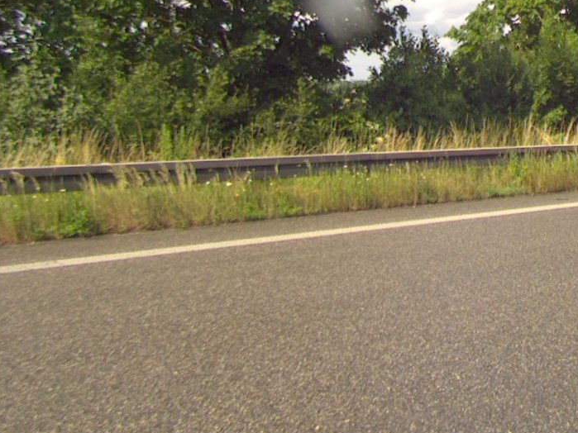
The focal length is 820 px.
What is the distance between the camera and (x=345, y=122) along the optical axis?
1490 centimetres

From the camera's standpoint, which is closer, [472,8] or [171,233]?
[171,233]

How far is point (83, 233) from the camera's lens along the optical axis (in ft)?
31.9

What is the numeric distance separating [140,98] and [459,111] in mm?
7887

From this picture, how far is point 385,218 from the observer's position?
10453mm

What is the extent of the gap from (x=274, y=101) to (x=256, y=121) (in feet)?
3.02

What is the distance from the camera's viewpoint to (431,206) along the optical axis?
459 inches

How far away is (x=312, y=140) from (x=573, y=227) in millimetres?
6103

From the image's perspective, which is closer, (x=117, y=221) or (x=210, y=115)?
(x=117, y=221)

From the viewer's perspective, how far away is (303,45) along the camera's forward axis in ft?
50.2

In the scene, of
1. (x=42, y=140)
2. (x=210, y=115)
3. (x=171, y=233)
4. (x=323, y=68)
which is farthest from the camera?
(x=323, y=68)

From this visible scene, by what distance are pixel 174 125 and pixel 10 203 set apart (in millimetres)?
4313

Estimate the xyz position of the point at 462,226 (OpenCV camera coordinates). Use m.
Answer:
(2.05, 0.13, 9.67)

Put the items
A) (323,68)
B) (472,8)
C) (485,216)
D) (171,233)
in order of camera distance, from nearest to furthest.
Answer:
(171,233) → (485,216) → (323,68) → (472,8)

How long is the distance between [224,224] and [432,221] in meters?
2.51

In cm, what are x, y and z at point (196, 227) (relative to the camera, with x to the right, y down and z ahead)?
(-104, 11, 998)

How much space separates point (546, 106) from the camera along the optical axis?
743 inches

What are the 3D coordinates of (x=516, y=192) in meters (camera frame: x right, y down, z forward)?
(3.68, -0.33, 13.02)

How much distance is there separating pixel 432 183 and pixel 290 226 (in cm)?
322

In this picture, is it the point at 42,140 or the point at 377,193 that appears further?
the point at 42,140

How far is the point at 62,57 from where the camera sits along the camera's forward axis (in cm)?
1518

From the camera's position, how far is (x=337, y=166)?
1188 cm

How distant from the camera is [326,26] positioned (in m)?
14.7
